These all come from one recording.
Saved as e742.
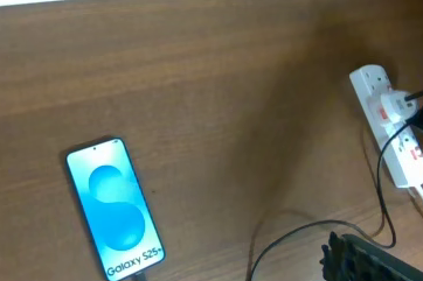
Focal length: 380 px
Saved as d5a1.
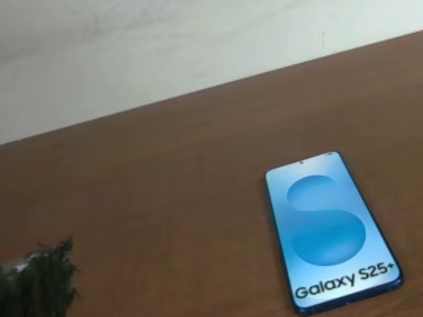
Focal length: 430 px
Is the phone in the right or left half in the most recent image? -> right
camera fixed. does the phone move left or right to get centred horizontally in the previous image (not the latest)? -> right
